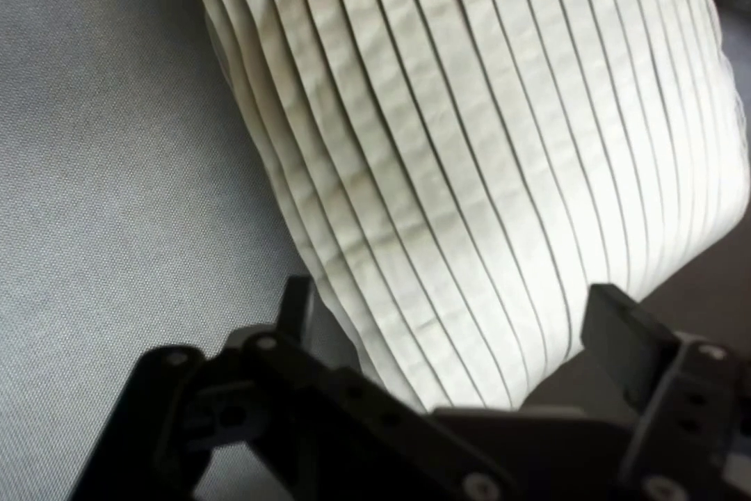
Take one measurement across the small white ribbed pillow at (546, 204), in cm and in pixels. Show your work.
Actual span ≈ 23.8 cm
Endpoints: (279, 204), (745, 204)
Span in pixels = 745 - 279 = 466 px
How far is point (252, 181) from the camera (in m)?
0.303
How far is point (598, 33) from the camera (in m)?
0.214
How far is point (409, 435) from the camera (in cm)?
8.0
